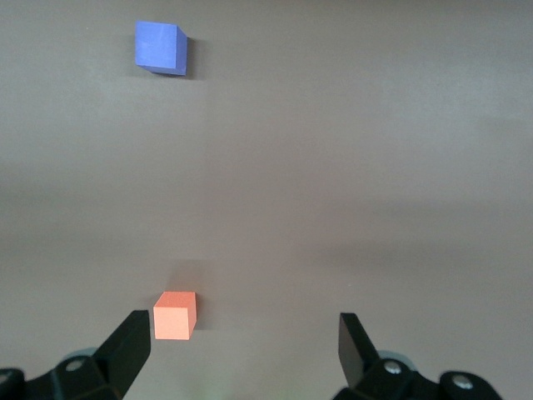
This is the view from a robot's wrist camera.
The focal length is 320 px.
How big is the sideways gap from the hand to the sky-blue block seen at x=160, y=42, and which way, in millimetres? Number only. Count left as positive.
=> 142
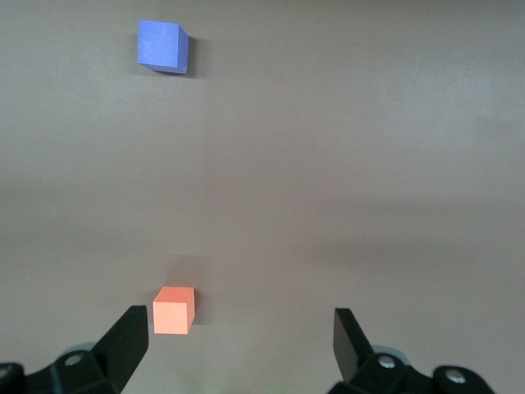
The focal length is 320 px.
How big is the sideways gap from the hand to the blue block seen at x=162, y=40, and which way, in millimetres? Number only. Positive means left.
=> 135
